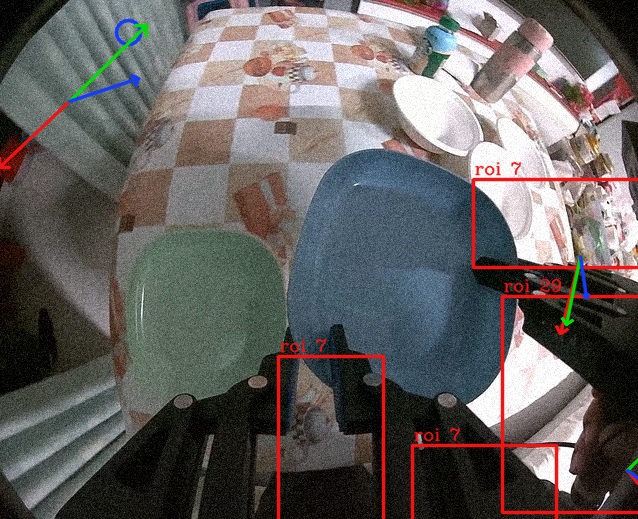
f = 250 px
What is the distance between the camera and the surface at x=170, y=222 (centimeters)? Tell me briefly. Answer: Somewhere near 21.1 centimeters.
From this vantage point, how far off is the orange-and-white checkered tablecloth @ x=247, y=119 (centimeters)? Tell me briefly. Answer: That's 23.6 centimeters.
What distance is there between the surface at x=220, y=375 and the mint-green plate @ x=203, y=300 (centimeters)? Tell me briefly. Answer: 7.0 centimeters or so.
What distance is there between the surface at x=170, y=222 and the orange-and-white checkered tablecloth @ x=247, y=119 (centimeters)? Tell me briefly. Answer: ~14.4 centimeters
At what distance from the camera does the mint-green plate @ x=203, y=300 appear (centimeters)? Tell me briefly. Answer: The mint-green plate @ x=203, y=300 sits about 20.2 centimeters away.
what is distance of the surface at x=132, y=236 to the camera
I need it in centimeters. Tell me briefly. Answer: Its depth is about 20.2 centimeters.
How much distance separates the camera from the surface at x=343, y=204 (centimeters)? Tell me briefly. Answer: It's roughly 14.1 centimeters from the lens.
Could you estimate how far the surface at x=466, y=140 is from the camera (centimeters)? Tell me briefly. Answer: That's 23.7 centimeters.
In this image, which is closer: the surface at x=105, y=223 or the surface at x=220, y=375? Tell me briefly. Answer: the surface at x=220, y=375
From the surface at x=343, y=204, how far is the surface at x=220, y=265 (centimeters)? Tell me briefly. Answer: Roughly 12.4 centimeters.
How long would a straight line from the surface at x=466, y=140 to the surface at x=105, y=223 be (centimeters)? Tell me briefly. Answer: About 115.8 centimeters, straight-line.
